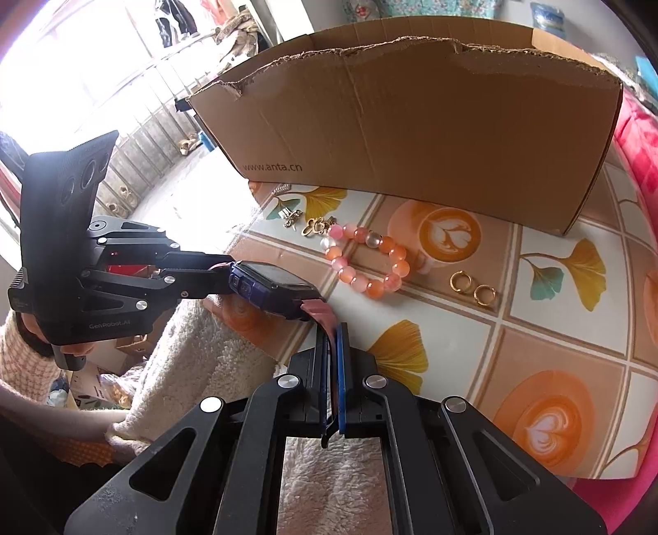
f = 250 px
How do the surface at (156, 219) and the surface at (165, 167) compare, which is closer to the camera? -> the surface at (156, 219)
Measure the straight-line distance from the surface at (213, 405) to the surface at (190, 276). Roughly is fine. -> roughly 0.08 m
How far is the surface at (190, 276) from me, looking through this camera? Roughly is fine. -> roughly 0.12 m
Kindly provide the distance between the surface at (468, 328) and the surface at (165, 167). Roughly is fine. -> roughly 2.67 m
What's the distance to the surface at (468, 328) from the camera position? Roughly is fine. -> roughly 0.11 m
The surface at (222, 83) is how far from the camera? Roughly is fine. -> roughly 0.13 m
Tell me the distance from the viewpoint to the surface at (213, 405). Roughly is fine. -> roughly 0.06 m
